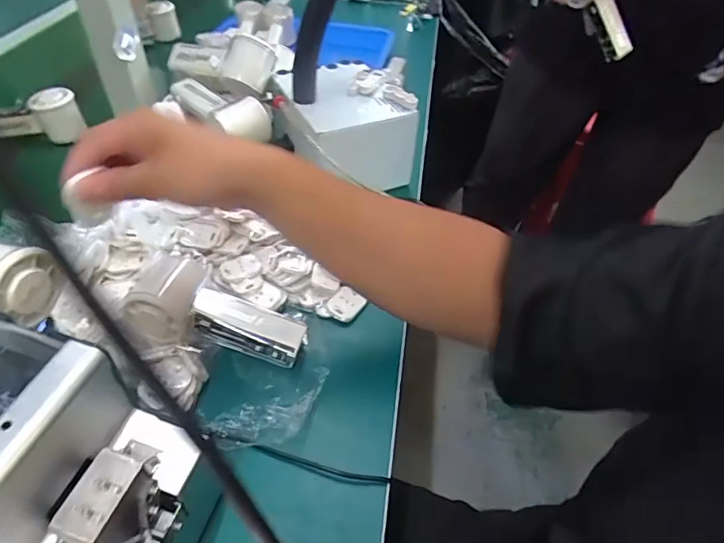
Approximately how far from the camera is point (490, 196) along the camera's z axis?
1.210 meters

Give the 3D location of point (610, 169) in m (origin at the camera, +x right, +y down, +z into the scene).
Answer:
(0.459, -0.190, 0.909)

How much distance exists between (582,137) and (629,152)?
0.386 ft

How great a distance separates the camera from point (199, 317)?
0.417 m

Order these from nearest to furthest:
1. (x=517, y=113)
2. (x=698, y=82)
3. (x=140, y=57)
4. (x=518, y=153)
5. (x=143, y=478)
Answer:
(x=143, y=478)
(x=140, y=57)
(x=698, y=82)
(x=517, y=113)
(x=518, y=153)

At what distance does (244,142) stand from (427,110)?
0.675 m

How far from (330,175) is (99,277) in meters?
0.288

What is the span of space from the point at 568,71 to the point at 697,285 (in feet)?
2.379

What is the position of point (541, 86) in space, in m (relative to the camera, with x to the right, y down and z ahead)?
(0.321, -0.332, 0.871)

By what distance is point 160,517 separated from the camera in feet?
0.914

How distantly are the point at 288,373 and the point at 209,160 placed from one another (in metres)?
0.194

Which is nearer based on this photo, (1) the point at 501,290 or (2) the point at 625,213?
(1) the point at 501,290

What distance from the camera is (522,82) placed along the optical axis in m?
0.852

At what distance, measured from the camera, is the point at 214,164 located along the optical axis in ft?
1.106

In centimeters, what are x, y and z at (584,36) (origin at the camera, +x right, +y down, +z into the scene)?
(34.9, -36.9, 76.4)

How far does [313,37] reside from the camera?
1.733 ft

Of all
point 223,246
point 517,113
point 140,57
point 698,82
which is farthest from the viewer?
point 517,113

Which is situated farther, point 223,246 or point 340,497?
point 223,246

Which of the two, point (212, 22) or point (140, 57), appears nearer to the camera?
point (140, 57)

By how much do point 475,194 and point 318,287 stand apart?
851mm

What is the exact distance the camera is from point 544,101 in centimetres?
90.9

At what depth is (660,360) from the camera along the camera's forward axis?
263 millimetres

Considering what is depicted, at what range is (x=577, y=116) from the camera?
0.951 meters
